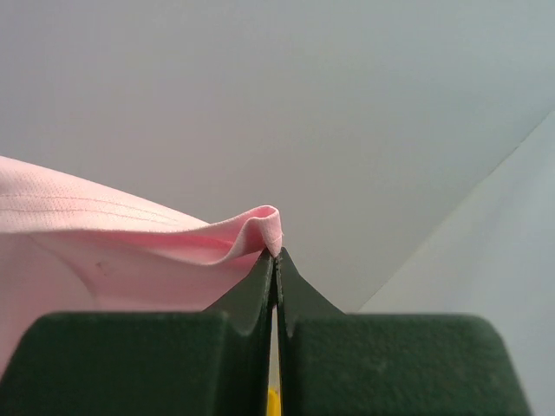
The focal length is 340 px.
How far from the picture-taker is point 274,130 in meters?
0.563

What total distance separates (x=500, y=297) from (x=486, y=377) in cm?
57.0

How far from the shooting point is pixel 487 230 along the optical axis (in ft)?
1.843

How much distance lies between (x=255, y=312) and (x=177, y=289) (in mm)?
93

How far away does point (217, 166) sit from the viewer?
0.589 meters

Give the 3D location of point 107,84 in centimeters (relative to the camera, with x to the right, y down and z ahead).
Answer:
(-26.8, -20.1, 53.2)

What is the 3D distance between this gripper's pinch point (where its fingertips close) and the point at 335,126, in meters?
0.449

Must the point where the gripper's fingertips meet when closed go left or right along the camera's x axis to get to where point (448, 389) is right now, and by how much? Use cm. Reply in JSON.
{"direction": "right", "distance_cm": 1.6}

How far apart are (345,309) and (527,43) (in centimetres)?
55.1

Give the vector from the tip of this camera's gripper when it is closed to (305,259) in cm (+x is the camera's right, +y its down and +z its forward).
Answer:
(5.5, 7.3, 51.0)

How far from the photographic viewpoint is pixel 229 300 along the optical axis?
3.48 inches

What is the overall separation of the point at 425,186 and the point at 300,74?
290mm

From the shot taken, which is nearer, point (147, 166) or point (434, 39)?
point (434, 39)

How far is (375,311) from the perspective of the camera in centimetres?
66.3

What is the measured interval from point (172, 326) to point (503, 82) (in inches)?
25.59

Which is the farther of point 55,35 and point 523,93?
point 523,93

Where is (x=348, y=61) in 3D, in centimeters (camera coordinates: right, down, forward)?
(10.8, -22.9, 51.8)

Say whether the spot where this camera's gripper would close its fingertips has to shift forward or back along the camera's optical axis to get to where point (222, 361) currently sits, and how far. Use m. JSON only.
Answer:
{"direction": "back", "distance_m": 0.112}

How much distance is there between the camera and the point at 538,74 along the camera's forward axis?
52.3 cm

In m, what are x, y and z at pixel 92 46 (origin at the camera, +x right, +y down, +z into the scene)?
(-0.280, -0.250, 0.508)

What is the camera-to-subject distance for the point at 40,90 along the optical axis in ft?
1.768

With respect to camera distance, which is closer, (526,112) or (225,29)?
(225,29)

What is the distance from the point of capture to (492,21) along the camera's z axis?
0.495 meters

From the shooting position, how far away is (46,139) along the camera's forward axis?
0.573 meters

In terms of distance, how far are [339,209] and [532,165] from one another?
32.3 cm
